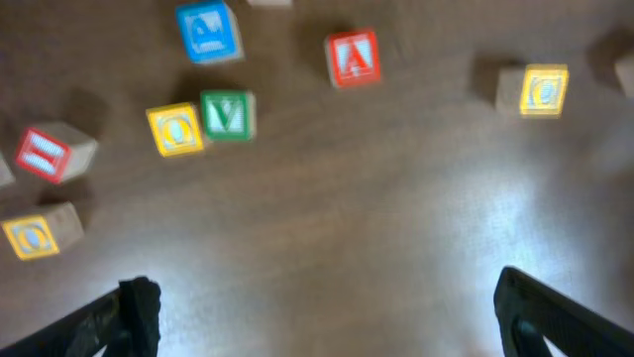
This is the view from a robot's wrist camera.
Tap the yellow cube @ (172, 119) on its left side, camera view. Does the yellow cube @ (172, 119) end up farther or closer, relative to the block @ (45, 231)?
farther
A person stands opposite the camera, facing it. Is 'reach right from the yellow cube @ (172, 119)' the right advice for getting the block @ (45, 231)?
yes
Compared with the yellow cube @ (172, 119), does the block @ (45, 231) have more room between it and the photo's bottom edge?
no
